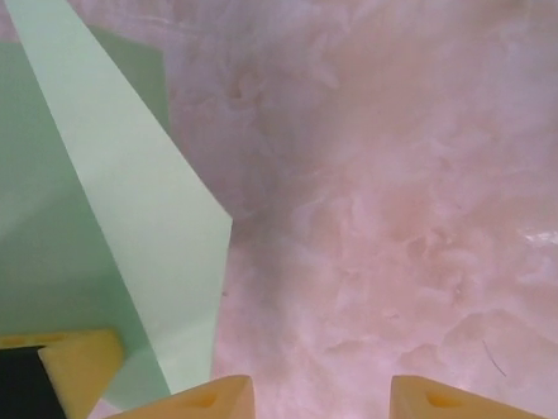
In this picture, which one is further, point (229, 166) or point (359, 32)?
point (229, 166)

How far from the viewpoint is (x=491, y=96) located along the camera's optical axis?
6.25 inches

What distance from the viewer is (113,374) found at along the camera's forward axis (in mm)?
194

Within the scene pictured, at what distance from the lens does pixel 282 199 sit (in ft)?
0.782

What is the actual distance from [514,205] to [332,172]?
3.19 inches

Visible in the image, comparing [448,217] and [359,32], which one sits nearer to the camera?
[448,217]

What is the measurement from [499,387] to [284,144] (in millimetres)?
138

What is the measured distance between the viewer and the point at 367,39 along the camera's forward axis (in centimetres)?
19.6

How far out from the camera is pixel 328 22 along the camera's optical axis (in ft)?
0.696

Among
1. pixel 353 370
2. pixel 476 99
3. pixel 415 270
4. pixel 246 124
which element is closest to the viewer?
pixel 476 99

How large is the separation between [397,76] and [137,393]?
16.1 centimetres

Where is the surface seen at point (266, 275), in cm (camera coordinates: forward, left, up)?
(25.0, 0.6, -3.3)

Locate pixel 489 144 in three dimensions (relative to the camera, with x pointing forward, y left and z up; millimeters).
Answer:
(160, -70, 21)

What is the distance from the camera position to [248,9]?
25.3 centimetres

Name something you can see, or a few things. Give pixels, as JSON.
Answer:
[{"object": "paper plane", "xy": [105, 193]}]

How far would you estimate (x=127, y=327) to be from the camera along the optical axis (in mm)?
198

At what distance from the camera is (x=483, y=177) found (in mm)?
162

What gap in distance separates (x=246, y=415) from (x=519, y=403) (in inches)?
4.43
